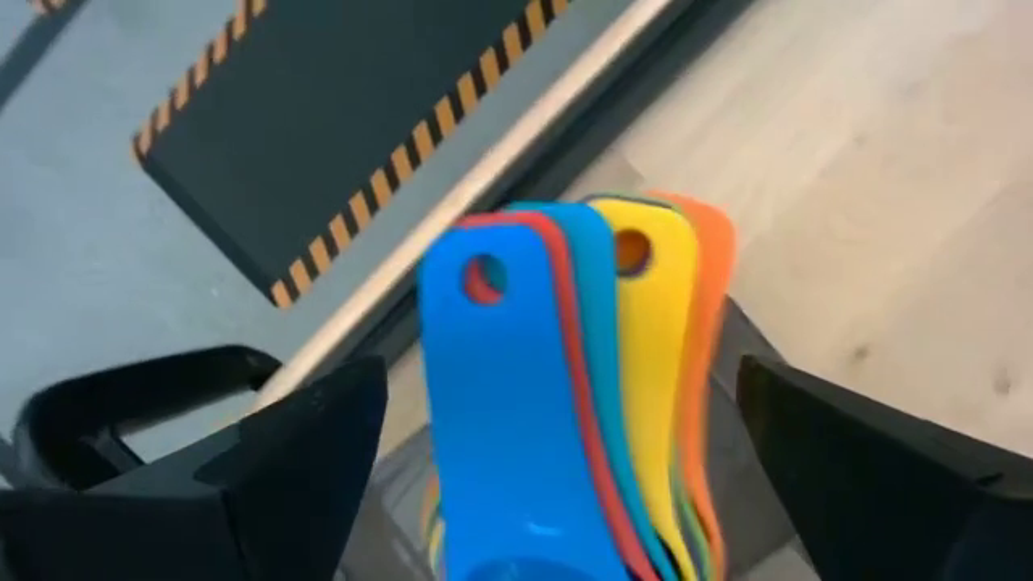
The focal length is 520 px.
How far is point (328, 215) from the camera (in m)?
1.072
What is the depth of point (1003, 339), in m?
0.184
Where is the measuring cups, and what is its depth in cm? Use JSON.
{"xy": [565, 388], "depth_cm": 11.0}
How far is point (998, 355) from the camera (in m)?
0.184
